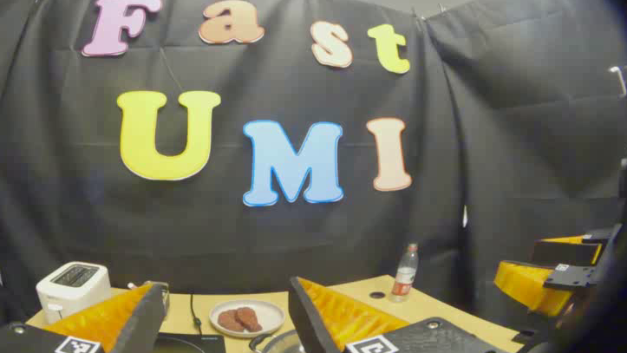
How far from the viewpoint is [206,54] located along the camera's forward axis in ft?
2.742

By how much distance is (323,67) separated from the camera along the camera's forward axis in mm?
998

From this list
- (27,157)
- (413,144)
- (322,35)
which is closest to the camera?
(27,157)

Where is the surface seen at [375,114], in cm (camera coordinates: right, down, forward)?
(26.1, -27.1, 109.0)

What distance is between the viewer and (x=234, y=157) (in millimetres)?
898

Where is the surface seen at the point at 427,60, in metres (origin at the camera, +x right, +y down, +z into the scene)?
(0.616, -0.609, 1.195)

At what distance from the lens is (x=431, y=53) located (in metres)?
1.205

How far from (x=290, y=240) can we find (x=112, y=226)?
0.639 metres

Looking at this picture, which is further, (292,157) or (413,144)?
(413,144)

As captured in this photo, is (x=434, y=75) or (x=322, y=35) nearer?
(x=322, y=35)

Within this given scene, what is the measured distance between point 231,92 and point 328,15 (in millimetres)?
591

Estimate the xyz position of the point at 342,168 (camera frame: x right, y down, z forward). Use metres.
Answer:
(0.113, -0.031, 1.047)

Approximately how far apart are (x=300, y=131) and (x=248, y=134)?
18.8 centimetres

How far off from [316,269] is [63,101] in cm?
120.6

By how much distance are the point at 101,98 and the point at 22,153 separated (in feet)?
1.370

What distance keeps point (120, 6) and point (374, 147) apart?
121.3 centimetres

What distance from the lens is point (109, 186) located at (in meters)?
0.742

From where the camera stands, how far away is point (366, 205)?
3.599 ft

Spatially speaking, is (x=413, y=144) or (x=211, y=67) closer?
(x=211, y=67)

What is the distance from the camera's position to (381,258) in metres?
1.150

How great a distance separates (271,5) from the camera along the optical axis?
35.83 inches

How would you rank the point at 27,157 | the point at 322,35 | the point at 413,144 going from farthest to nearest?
the point at 413,144, the point at 322,35, the point at 27,157

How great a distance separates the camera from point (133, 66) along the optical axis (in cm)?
74.1
